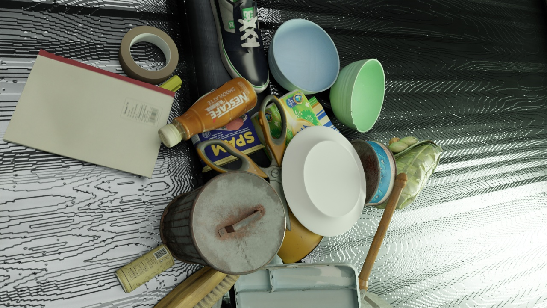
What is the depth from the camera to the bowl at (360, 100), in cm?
81.6
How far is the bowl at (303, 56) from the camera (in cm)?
78.0
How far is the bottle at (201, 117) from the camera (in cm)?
61.7
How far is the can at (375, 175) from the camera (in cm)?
76.9
